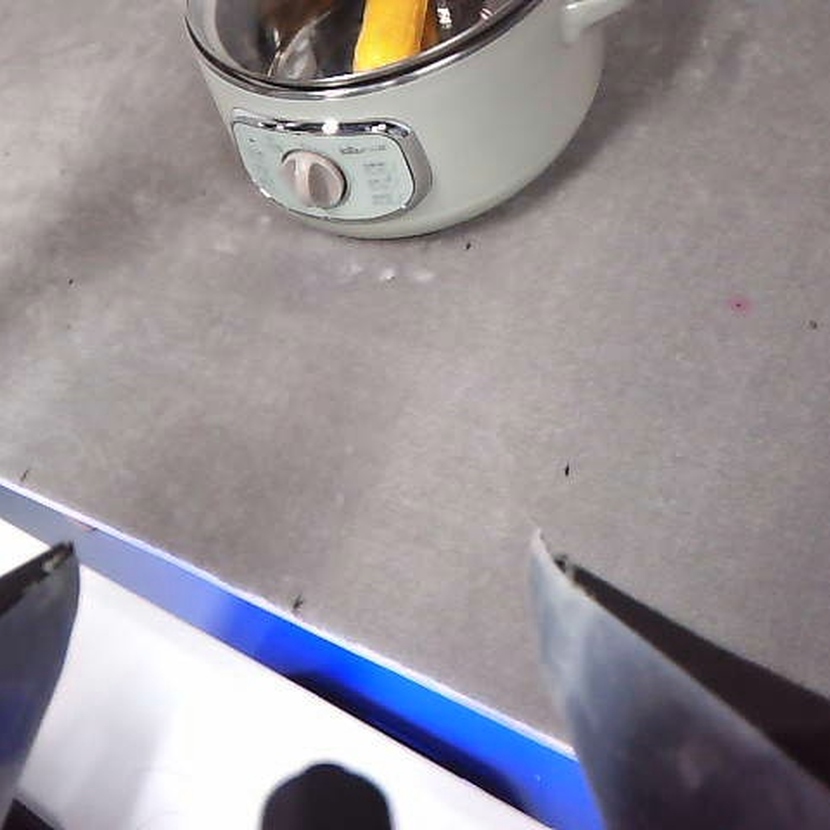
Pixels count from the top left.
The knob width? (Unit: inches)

1.5

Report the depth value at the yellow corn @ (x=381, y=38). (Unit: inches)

19.4

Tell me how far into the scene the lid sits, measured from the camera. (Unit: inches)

21.8

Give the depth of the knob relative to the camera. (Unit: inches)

17.6

